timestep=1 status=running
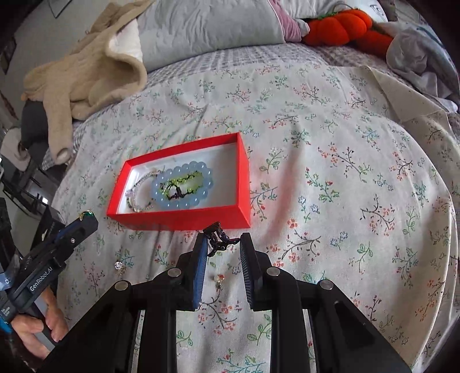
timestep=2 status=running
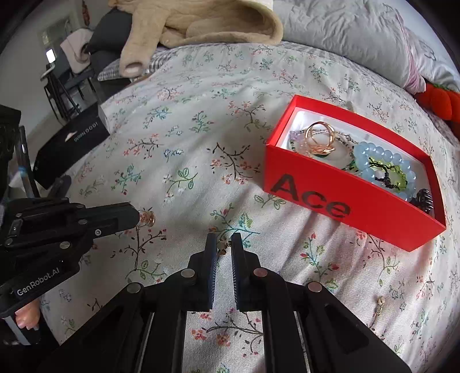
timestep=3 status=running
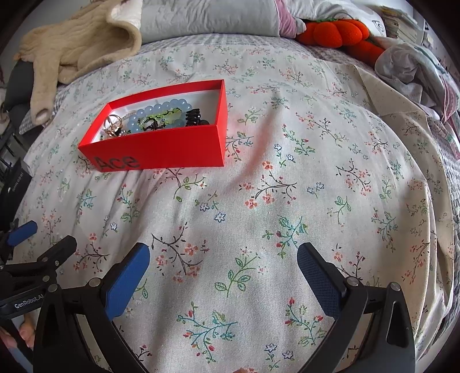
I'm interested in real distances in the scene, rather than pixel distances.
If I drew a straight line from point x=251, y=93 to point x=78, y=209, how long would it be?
~0.311 m

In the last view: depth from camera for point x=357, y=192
~0.160 m

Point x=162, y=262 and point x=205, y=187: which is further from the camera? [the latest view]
Point x=205, y=187

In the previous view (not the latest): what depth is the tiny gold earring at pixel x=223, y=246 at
~0.134 m

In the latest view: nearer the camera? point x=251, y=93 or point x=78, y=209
Point x=78, y=209

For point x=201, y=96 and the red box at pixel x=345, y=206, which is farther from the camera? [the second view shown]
Point x=201, y=96

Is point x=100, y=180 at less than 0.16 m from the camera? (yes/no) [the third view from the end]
No

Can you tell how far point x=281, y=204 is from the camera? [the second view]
~0.150 m

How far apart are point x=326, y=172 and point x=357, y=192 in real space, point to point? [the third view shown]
~0.045 m

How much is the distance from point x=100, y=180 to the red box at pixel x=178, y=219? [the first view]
~0.275 m

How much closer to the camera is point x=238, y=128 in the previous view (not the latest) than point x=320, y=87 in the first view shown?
0.093 m

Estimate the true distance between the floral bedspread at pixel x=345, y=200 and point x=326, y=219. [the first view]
~0.034 m

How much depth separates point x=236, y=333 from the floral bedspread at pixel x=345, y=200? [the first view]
~0.040 m

